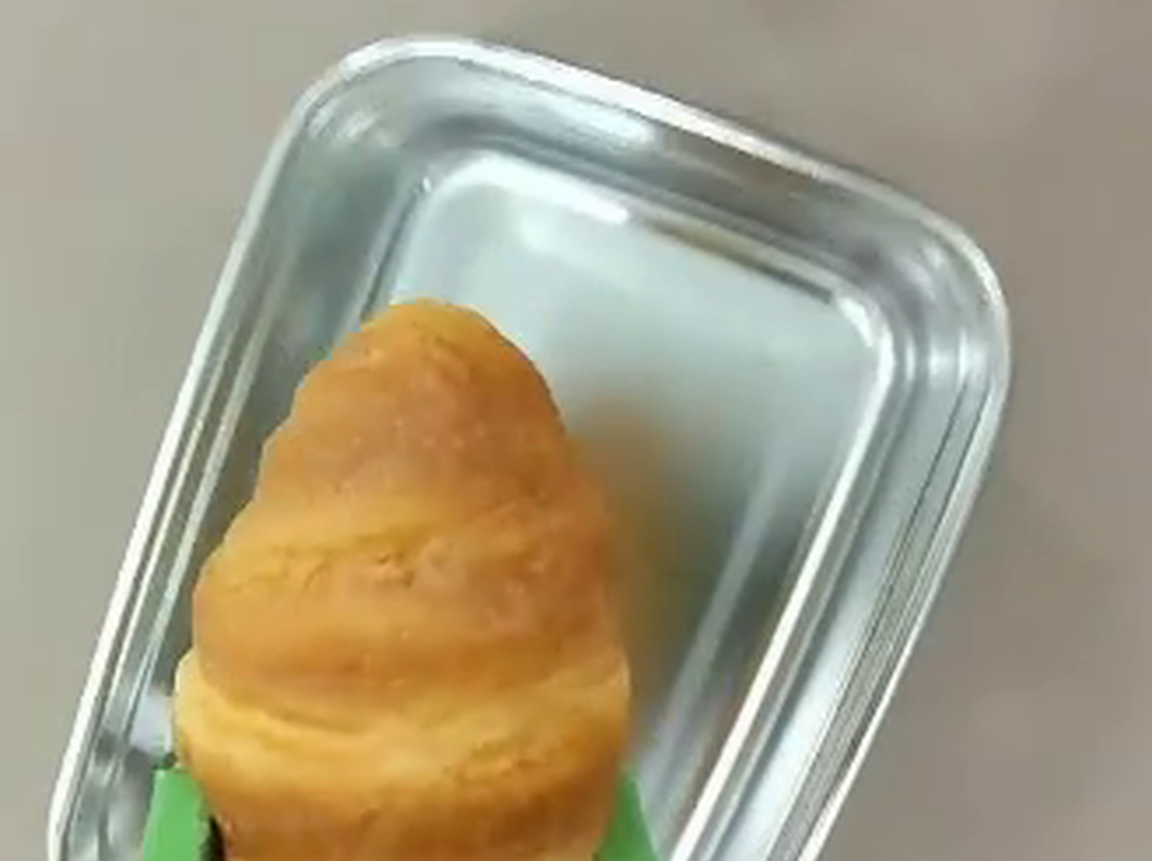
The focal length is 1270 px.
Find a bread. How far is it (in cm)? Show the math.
Pixel: (404, 670)
Endpoints: (194, 777), (614, 777)
Span in the image = 614 - 194 = 420 px
True span ≈ 4.1 cm
Distance from the camera = focal length · true span / span in the image = 1270 · 4.1 / 420 = 12.4 cm
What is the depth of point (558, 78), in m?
0.195
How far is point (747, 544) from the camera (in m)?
0.244
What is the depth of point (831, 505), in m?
0.237
